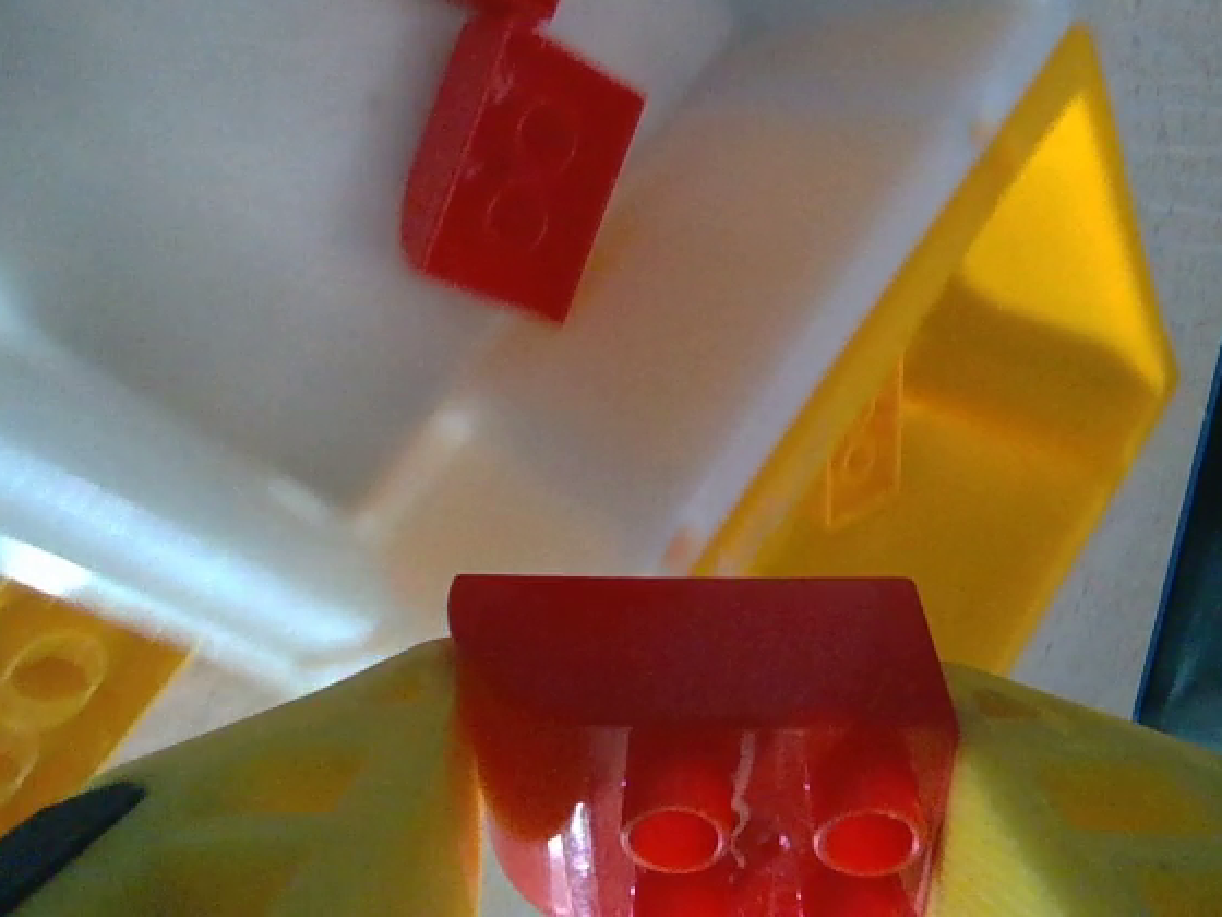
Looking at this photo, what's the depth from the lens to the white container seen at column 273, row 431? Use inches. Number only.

6.3

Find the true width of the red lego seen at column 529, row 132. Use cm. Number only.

3.6

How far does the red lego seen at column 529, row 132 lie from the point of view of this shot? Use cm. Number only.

15.2

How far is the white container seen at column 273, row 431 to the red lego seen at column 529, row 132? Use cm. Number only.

7.4

